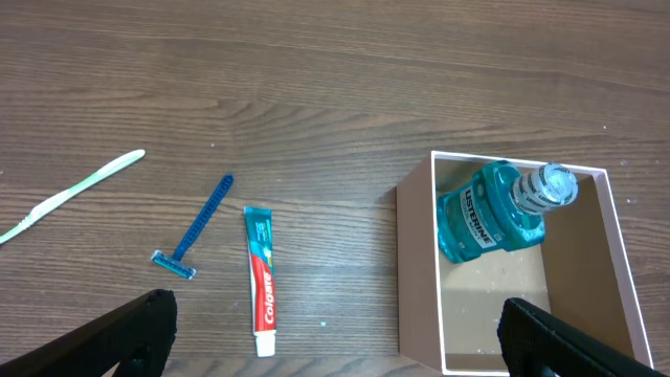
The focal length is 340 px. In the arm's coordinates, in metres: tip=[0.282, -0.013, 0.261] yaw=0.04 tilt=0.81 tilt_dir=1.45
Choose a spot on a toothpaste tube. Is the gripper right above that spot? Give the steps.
Toothpaste tube: pixel (257, 215)
Spot straight below the gripper: (291, 309)
Gap right in the picture: about -0.040 m
Gap up in the picture: about 0.093 m
Picture right, in the arm's axes = (cos(yaw), sin(yaw)) = (cos(0.04), sin(0.04)) = (0.999, 0.040)
Picture up, in the arm's axes = (-sin(yaw), cos(yaw)) = (-0.040, 0.999)
Move = gap right * picture right + gap up * picture up = -0.040 * (0.999, 0.040) + 0.093 * (-0.040, 0.999) = (-0.044, 0.091) m
Target = tip + move = (0.282, -0.013) + (-0.044, 0.091) = (0.238, 0.078) m
Length of the move = sqrt((-0.044)^2 + 0.091^2) = 0.101 m
Lined up (within 0.02 m)? 0.101 >= 0.02, so no
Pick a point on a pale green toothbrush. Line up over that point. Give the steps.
Pale green toothbrush: pixel (127, 160)
Spot straight below the gripper: (291, 309)
Gap right in the picture: about -0.183 m
Gap up in the picture: about 0.148 m
Picture right, in the arm's axes = (cos(yaw), sin(yaw)) = (cos(0.04), sin(0.04)) = (0.999, 0.040)
Picture up, in the arm's axes = (-sin(yaw), cos(yaw)) = (-0.040, 0.999)
Move = gap right * picture right + gap up * picture up = -0.183 * (0.999, 0.040) + 0.148 * (-0.040, 0.999) = (-0.189, 0.141) m
Target = tip + move = (0.282, -0.013) + (-0.189, 0.141) = (0.093, 0.128) m
Length of the move = sqrt((-0.189)^2 + 0.141^2) = 0.236 m
Lined up already (within 0.02 m)? 0.236 >= 0.02, so no
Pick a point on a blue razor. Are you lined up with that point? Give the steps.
Blue razor: pixel (171, 262)
Spot straight below the gripper: (291, 309)
Gap right in the picture: about -0.120 m
Gap up in the picture: about 0.042 m
Picture right, in the arm's axes = (cos(yaw), sin(yaw)) = (cos(0.04), sin(0.04)) = (0.999, 0.040)
Picture up, in the arm's axes = (-sin(yaw), cos(yaw)) = (-0.040, 0.999)
Move = gap right * picture right + gap up * picture up = -0.120 * (0.999, 0.040) + 0.042 * (-0.040, 0.999) = (-0.122, 0.037) m
Target = tip + move = (0.282, -0.013) + (-0.122, 0.037) = (0.160, 0.024) m
Length of the move = sqrt((-0.122)^2 + 0.037^2) = 0.127 m
Lined up (within 0.02 m)? 0.127 >= 0.02, so no
